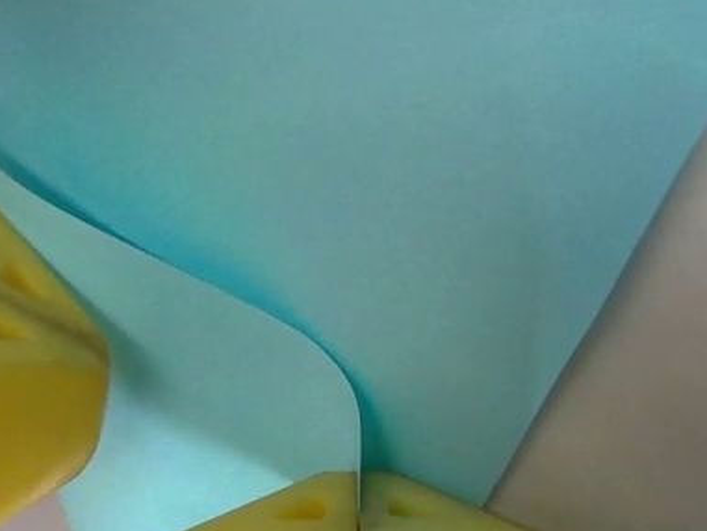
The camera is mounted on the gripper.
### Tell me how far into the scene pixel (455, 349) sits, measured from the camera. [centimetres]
About 8.3 cm from the camera.

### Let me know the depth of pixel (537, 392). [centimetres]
Close to 7.9 cm.

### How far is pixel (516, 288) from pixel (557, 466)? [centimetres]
That's roughly 2.0 cm.

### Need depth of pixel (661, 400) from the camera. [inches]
I'd estimate 2.9 in.

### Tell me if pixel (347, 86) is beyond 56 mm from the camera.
Yes.

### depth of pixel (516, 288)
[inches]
3.1 in or so.

